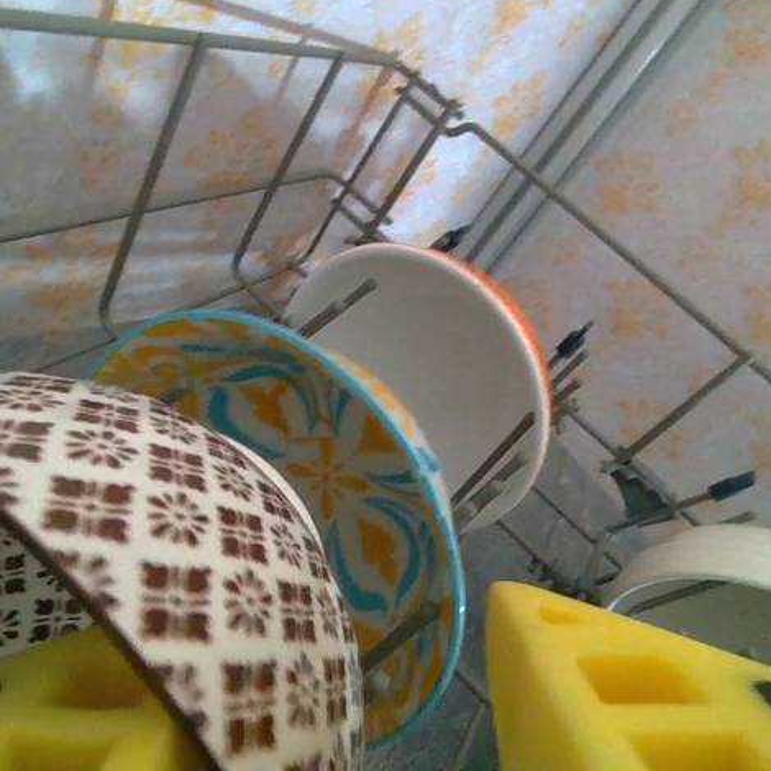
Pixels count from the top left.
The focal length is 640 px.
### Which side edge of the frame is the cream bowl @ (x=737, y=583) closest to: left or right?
Right.

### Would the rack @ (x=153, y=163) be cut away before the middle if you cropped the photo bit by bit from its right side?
No.

